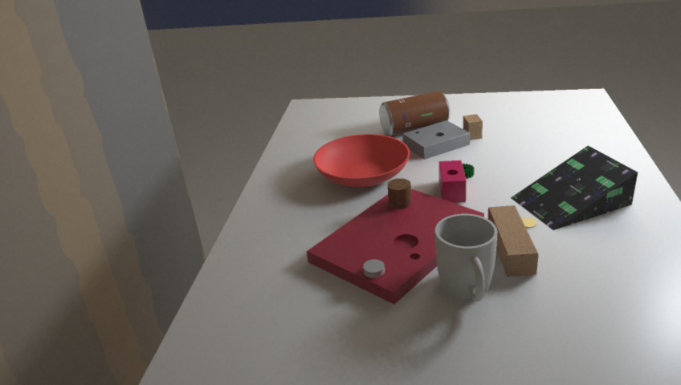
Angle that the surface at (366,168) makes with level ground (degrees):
0
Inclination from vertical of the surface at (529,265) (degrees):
0
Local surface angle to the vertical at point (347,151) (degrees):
47
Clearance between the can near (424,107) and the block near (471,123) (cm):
3.0
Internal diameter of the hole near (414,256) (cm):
1.4
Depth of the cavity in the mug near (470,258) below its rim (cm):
7.8
